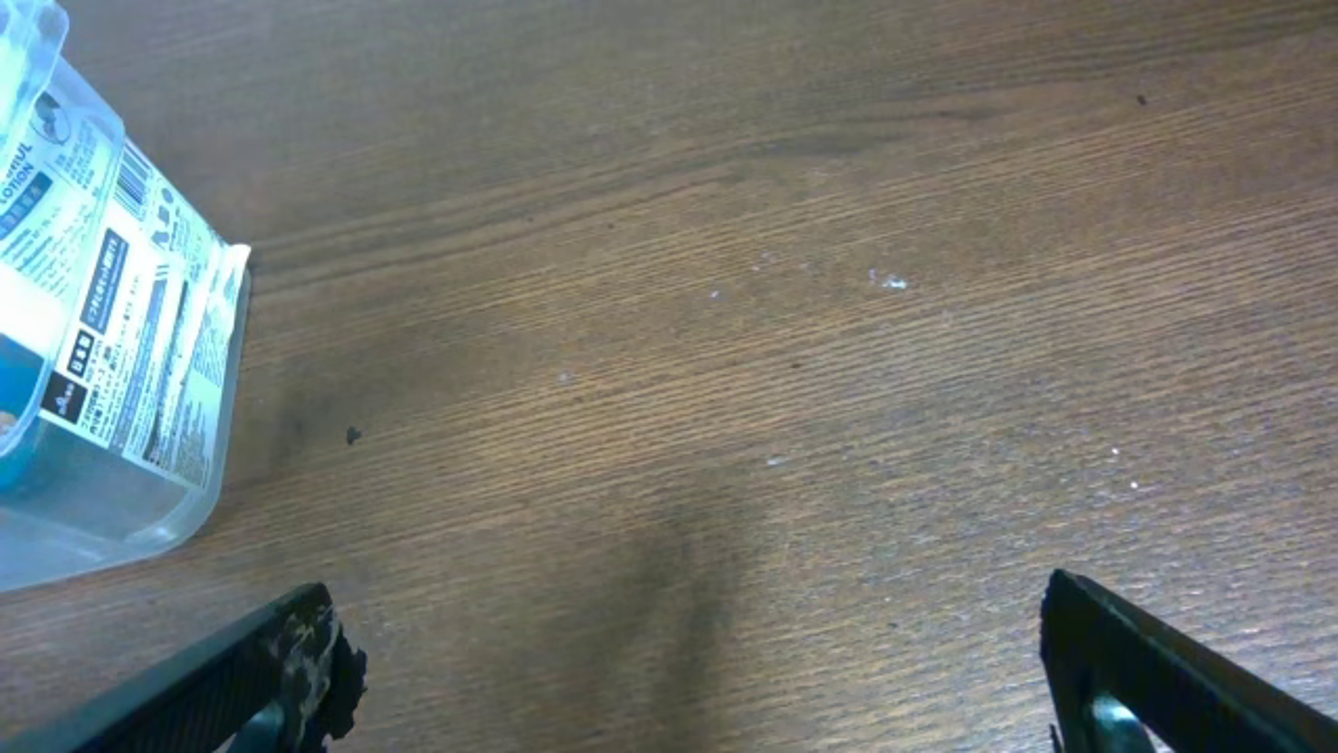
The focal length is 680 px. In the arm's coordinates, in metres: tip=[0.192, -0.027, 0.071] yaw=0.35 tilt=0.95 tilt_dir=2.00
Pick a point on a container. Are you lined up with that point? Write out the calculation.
Container: at (122, 275)
Where the gripper would land if it went straight down: (700, 682)
Gap right in the picture ≈ -0.149 m
Gap up in the picture ≈ 0.093 m
Picture right, in the arm's axes = (cos(yaw), sin(yaw)) = (cos(0.35), sin(0.35)) = (0.939, 0.343)
Picture up, in the arm's axes = (-sin(yaw), cos(yaw)) = (-0.343, 0.939)
Move = gap right * picture right + gap up * picture up = -0.149 * (0.939, 0.343) + 0.093 * (-0.343, 0.939) = (-0.172, 0.036) m
Target = tip + move = (0.192, -0.027) + (-0.172, 0.036) = (0.020, 0.009) m
Length of the move = sqrt((-0.172)^2 + 0.036^2) = 0.176 m
Lined up (within 0.02 m)? 0.176 >= 0.02, so no
